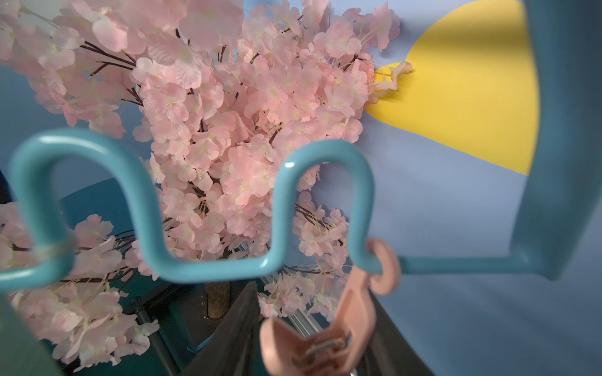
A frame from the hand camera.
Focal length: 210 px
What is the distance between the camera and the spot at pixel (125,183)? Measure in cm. Approximately 6.9 cm
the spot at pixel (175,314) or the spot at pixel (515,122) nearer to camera The spot at pixel (515,122)
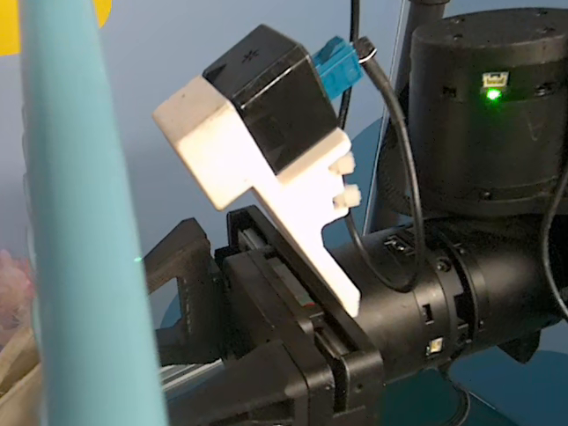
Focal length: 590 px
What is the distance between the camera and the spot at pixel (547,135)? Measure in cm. Approximately 21.9 cm
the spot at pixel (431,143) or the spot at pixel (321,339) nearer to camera The spot at pixel (321,339)
